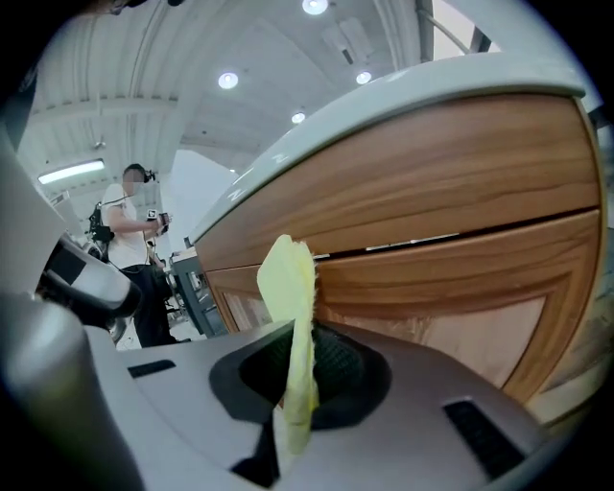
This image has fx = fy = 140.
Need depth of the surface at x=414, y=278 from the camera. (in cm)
About 7 centimetres
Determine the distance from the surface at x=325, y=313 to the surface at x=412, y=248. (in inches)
About 3 inches
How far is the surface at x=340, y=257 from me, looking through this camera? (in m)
About 0.10 metres
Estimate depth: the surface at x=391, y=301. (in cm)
About 9 centimetres
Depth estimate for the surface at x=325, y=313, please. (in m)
About 0.12 metres
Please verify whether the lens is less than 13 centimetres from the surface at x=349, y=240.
Yes
